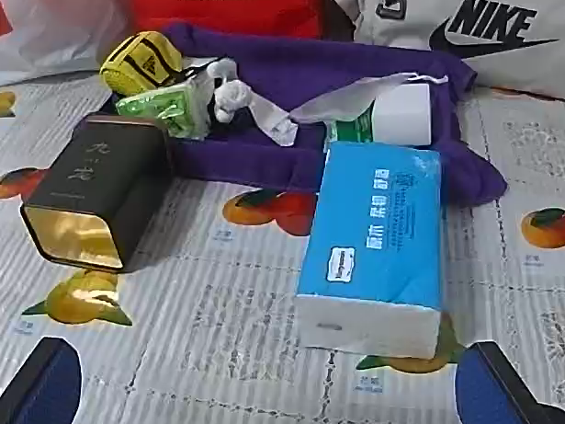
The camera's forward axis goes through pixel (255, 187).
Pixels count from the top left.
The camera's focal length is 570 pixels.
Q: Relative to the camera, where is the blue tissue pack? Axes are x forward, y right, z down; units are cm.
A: (34.1, 6.3, 4.0)
